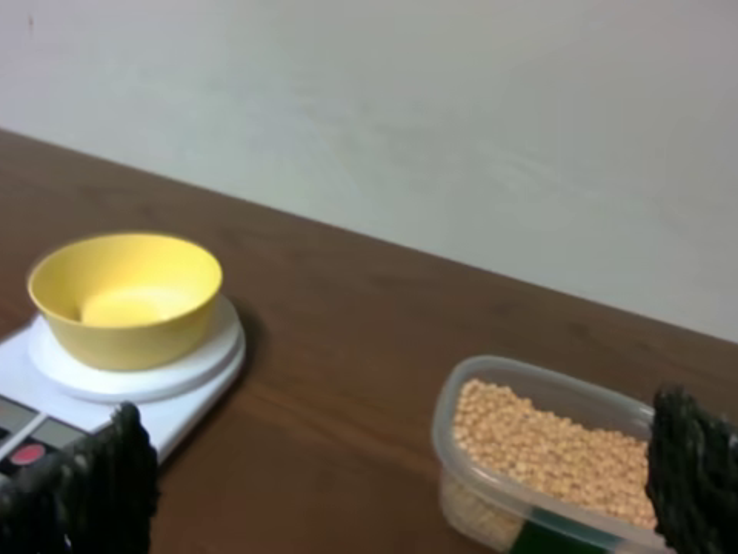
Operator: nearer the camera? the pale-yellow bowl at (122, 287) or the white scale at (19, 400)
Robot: The white scale.
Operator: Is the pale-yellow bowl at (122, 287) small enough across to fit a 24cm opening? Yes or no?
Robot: Yes.
